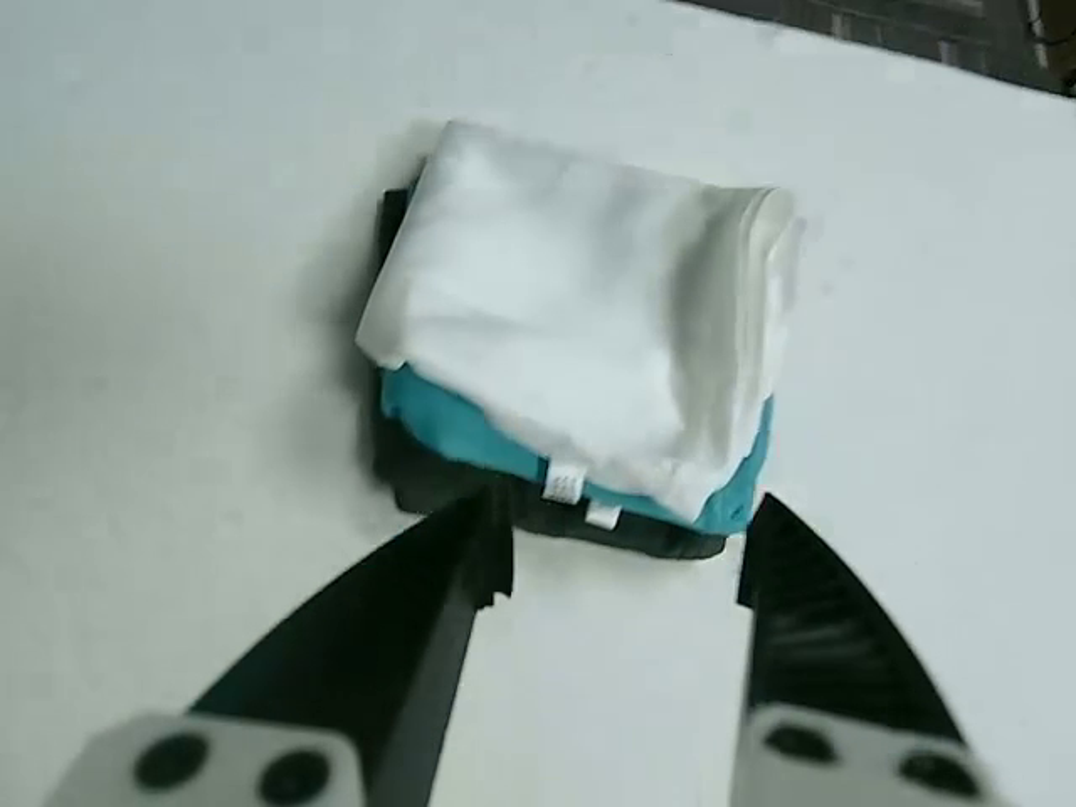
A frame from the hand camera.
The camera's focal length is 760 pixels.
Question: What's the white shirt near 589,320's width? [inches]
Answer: 6.4 in

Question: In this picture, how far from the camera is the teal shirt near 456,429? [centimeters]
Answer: 28.2 cm

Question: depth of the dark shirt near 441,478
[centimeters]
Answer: 30.1 cm

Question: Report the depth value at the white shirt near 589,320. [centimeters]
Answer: 29.7 cm

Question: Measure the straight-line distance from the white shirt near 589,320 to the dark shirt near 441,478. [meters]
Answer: 0.086 m

